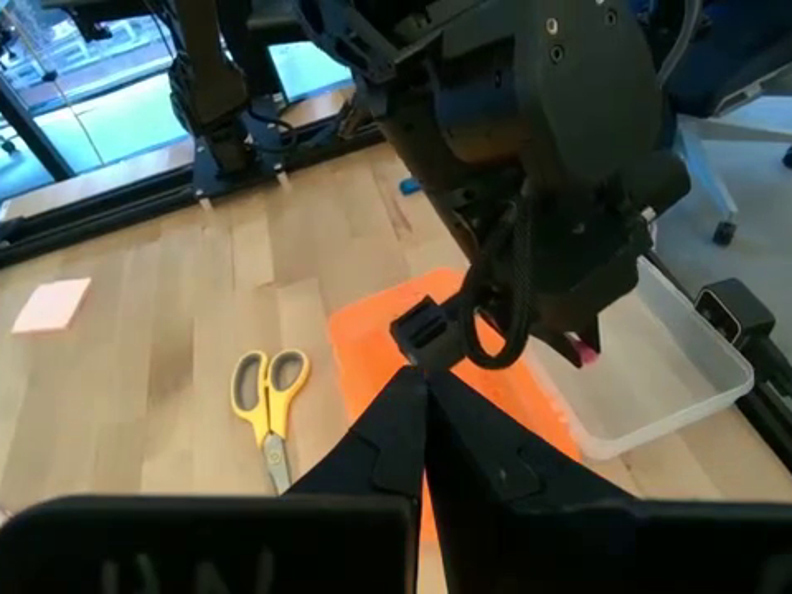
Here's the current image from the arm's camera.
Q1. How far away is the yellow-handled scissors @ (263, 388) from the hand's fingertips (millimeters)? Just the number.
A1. 400

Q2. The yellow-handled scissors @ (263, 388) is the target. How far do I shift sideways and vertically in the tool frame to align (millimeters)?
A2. left 114 / down 185

